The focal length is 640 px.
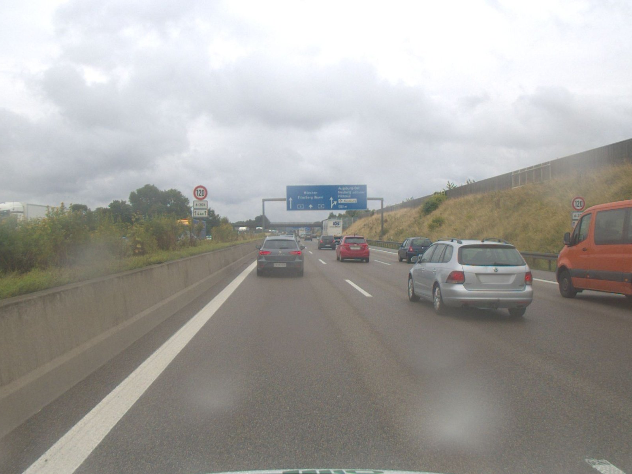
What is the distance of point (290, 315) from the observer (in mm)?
12151

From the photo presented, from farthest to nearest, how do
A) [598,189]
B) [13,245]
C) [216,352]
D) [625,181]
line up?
[598,189] → [625,181] → [13,245] → [216,352]

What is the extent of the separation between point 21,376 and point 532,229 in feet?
156

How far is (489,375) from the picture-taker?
7170 millimetres

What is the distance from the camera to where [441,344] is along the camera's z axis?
357 inches

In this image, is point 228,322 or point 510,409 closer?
point 510,409

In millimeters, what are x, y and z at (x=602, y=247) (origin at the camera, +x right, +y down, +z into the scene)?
(6735, 240, 15208)

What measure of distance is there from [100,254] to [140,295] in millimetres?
4943

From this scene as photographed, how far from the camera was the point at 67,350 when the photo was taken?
20.5 feet

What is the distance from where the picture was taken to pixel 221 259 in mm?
21775

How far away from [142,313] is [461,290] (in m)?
5.41

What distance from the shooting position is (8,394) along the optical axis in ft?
15.8

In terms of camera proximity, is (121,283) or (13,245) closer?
(121,283)

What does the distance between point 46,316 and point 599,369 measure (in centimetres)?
612

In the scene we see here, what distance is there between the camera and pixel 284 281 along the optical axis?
20613 mm

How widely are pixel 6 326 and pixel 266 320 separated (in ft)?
21.6

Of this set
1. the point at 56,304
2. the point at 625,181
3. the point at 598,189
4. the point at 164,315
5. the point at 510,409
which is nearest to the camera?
the point at 510,409

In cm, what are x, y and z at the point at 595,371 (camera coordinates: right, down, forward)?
(321, 148, 745)

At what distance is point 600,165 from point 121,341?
51755 millimetres

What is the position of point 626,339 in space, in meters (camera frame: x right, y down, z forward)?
(4.67, 1.47, 9.74)

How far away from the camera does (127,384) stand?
6428mm

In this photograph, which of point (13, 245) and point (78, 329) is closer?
point (78, 329)

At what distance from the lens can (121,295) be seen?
8.53 m
